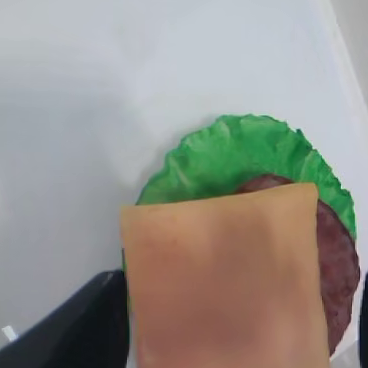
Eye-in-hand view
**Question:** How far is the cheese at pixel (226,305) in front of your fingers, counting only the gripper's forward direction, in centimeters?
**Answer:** Approx. 3.5 centimeters.

